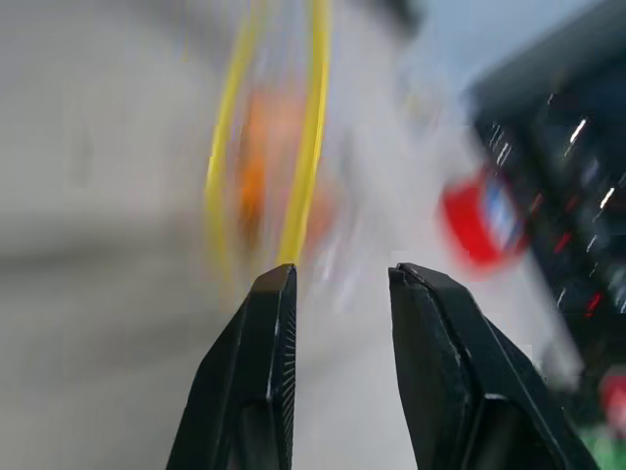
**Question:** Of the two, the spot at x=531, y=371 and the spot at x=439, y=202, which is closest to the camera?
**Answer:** The spot at x=531, y=371.

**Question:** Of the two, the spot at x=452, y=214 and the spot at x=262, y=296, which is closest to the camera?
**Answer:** The spot at x=262, y=296.

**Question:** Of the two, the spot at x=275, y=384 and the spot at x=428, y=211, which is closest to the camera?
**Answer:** The spot at x=275, y=384.

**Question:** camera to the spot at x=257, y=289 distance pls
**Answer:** 79 mm.

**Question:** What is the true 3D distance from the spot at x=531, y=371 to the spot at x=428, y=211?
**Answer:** 338 mm.

